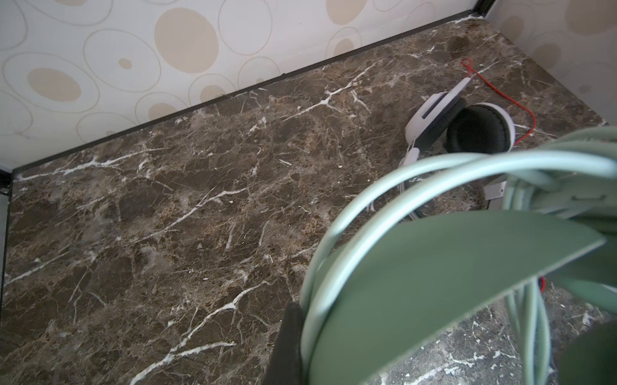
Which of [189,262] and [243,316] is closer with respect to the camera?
[243,316]

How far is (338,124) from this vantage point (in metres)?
0.439

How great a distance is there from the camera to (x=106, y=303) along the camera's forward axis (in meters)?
0.322

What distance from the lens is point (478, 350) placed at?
296 mm

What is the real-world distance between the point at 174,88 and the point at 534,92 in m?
0.764

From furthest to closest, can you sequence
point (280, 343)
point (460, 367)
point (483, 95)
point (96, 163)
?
point (483, 95), point (96, 163), point (460, 367), point (280, 343)

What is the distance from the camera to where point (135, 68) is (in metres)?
0.387

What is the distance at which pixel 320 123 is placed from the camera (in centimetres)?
44.1

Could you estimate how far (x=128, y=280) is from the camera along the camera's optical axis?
1.093 feet

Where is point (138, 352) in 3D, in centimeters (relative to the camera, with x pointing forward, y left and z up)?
(29.9, 23.2, -20.8)

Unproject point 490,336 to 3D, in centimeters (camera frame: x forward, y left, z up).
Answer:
(30.2, -25.9, -18.9)

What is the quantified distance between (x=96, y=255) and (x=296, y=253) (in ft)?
1.058

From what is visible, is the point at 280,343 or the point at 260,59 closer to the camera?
the point at 280,343

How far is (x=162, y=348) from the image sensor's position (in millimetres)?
301

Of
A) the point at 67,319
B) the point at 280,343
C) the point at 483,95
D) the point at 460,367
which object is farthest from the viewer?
the point at 483,95

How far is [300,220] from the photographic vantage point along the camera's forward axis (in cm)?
36.6

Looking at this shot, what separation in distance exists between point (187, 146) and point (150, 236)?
0.549ft

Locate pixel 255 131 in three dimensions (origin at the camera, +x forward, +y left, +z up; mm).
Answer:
(434, 102, 114)

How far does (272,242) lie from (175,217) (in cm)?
17.3

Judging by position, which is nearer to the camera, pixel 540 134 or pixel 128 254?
pixel 128 254

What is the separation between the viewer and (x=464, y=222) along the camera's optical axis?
0.235 feet

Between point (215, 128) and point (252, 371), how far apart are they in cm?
39.2

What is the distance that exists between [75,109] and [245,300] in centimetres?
44.9
